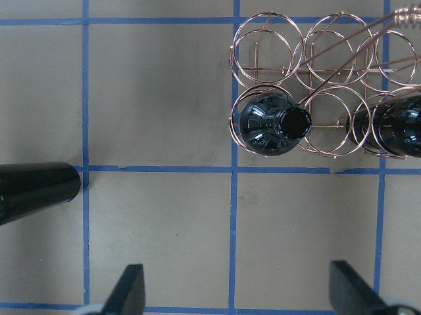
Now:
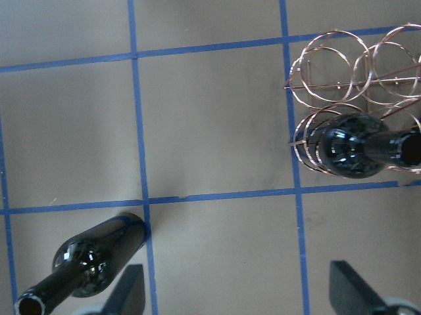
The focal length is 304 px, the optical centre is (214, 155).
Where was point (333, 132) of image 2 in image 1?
[251, 108]
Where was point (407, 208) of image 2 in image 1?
[336, 195]
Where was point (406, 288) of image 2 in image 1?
[327, 270]
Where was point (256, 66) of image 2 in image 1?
[205, 44]
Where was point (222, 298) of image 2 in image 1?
[152, 267]
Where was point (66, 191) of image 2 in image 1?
[7, 150]
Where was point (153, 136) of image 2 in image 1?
[98, 103]
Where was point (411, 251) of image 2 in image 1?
[335, 235]
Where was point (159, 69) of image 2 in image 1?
[109, 37]
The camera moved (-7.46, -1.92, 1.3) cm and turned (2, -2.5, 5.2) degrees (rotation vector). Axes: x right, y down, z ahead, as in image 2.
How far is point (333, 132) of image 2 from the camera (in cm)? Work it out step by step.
Match in image 1: (251, 108)
Lens distortion: small
Corrected for the turn = (251, 108) rotated by (-2, 2.5, -5.2) degrees = (260, 115)
Parallax in x = 260 - 333 = -73 px
Pixels from centre = 260 - 214 = 46 px
Depth = (focal length * move right - pixels from centre * move ahead) / parallax = (304 * (-7.46) - 46 * 1.3) / (-73) = (-2267.84 - 59.8) / (-73) = -2327.64 / (-73) = 31.9 cm
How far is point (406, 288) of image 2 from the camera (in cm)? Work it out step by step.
Match in image 1: (327, 270)
Lens distortion: small
Corrected for the turn = (327, 270) rotated by (-2, 2.5, -5.2) degrees = (355, 273)
Parallax in x = 355 - 406 = -51 px
Pixels from centre = 355 - 214 = 141 px
Depth = (focal length * move right - pixels from centre * move ahead) / parallax = (304 * (-7.46) - 141 * 1.3) / (-51) = (-2267.84 - 183.3) / (-51) = -2451.14 / (-51) = 48.1 cm
